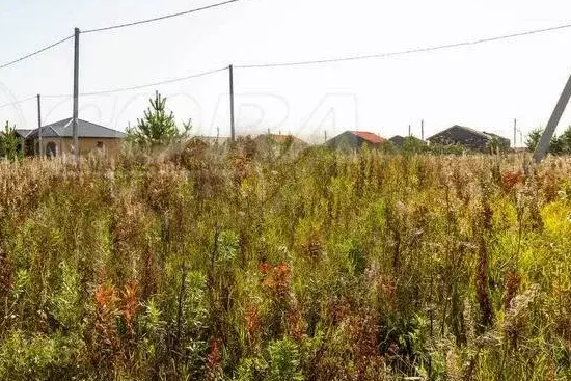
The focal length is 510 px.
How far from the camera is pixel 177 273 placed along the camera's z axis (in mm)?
3485

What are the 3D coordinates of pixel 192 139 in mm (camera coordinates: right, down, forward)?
(-1901, -1038, 10141)

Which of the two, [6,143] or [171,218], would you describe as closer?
[171,218]

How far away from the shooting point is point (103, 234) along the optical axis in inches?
154

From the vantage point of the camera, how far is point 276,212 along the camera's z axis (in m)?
5.03

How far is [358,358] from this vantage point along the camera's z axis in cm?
224

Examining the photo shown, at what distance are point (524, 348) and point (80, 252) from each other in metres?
2.85

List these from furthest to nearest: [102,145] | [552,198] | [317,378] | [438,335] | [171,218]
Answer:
[102,145], [552,198], [171,218], [438,335], [317,378]

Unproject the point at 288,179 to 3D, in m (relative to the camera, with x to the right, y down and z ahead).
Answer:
(0.01, -0.15, 6.59)

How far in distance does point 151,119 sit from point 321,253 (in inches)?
884

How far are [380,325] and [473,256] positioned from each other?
1.13 m

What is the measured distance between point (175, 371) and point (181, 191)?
318 centimetres

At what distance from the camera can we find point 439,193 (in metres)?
5.89

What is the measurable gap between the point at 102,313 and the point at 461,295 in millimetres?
2273

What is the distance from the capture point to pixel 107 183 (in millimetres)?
6441

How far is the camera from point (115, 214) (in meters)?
4.03

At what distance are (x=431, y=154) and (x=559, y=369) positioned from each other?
7182 millimetres

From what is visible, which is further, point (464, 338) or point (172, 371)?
point (464, 338)

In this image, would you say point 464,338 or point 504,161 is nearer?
point 464,338

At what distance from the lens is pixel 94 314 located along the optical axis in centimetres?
223

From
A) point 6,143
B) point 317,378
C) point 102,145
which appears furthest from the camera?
point 6,143

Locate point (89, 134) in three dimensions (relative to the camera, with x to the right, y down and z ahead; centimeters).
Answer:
(-2239, -642, 5541)

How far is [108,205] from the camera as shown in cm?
526
